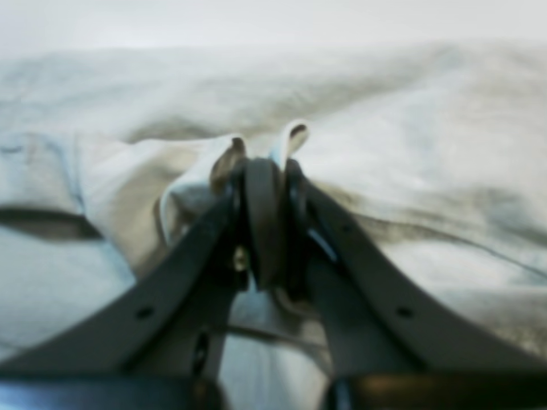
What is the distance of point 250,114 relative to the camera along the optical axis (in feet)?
0.477

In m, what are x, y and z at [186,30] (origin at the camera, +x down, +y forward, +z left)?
(-0.096, 0.172, 0.048)

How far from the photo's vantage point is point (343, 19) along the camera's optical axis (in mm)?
153

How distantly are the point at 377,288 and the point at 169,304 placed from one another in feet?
0.134

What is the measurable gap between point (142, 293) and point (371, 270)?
48mm

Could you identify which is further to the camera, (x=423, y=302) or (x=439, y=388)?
(x=423, y=302)

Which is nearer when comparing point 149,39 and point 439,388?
point 439,388

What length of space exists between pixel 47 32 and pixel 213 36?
112mm

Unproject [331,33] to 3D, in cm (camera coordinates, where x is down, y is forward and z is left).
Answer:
(-8.4, 15.3, -2.8)

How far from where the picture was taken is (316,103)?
142mm

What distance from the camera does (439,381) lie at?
1.52 inches

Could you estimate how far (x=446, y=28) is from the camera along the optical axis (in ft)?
0.467

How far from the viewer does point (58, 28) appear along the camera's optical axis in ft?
0.630

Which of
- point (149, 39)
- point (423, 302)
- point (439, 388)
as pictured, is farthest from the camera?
point (149, 39)

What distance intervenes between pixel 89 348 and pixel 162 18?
0.606 feet

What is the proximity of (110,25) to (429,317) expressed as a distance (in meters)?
0.220

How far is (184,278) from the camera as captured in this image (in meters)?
0.067

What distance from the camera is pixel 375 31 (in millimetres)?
148

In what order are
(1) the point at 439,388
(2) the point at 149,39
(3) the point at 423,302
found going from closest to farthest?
(1) the point at 439,388
(3) the point at 423,302
(2) the point at 149,39

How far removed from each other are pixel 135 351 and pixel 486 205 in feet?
0.418

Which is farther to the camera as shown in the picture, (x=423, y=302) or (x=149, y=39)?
(x=149, y=39)

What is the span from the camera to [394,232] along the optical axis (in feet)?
0.400

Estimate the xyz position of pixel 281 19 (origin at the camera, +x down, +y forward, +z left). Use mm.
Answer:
(-96, 161, -4)
